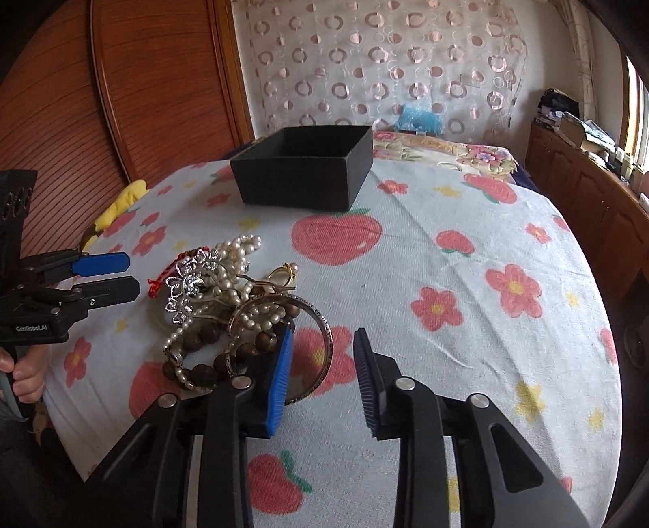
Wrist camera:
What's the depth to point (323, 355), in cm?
14.0 centimeters.
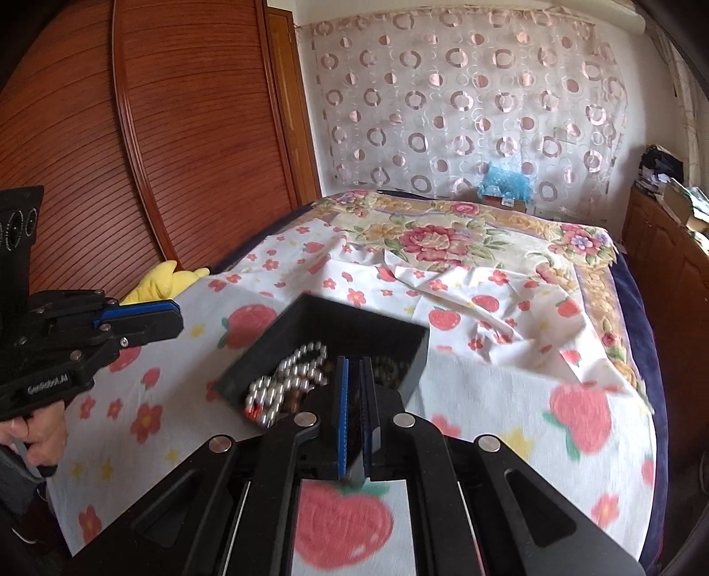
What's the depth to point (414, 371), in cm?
19.5 centimeters.
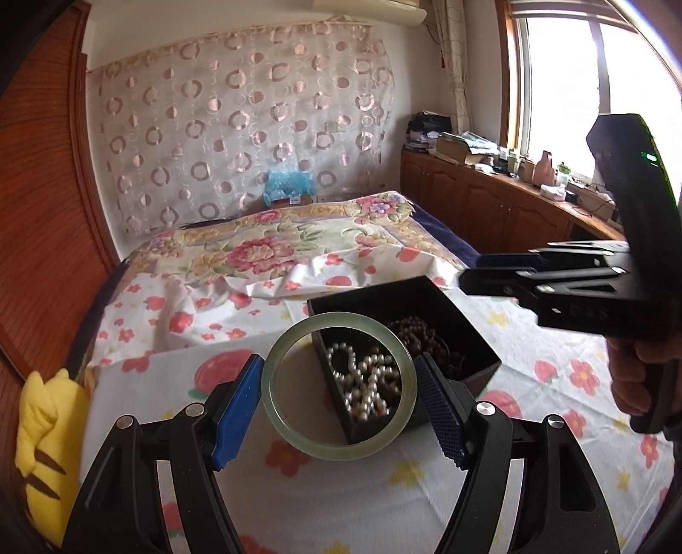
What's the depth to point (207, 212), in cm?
176.2 centimeters.
